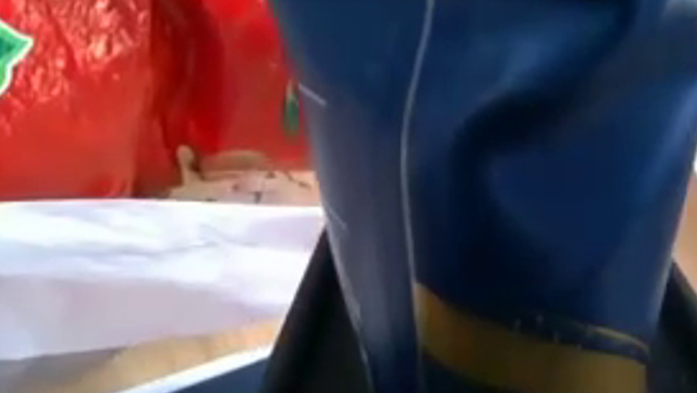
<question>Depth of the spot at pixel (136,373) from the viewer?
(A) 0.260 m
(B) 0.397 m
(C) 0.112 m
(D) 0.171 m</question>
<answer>D</answer>
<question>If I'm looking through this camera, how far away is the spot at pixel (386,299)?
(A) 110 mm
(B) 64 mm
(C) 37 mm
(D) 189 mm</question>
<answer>B</answer>
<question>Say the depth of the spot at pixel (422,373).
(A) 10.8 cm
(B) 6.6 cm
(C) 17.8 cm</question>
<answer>B</answer>
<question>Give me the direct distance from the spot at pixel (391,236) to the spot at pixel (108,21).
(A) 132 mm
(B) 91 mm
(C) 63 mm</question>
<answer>A</answer>
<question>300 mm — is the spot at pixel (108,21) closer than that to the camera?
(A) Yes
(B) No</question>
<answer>A</answer>
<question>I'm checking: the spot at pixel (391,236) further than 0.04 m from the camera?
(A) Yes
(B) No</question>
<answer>A</answer>
